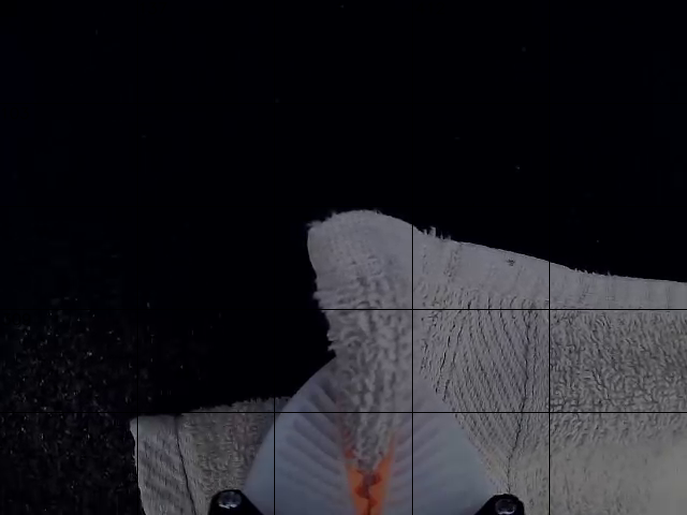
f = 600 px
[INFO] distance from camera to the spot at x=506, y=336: 14.9 centimetres.
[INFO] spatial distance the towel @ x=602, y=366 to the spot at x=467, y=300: 4.3 centimetres.
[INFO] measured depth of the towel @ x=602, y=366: 14.9 centimetres.
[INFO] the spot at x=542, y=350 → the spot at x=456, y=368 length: 2.4 centimetres.
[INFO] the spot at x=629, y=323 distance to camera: 15.1 centimetres.
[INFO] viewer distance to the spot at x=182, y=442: 13.5 centimetres.
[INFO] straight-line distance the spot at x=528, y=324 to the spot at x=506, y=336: 0.7 centimetres.
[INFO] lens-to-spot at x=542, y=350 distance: 14.9 centimetres.
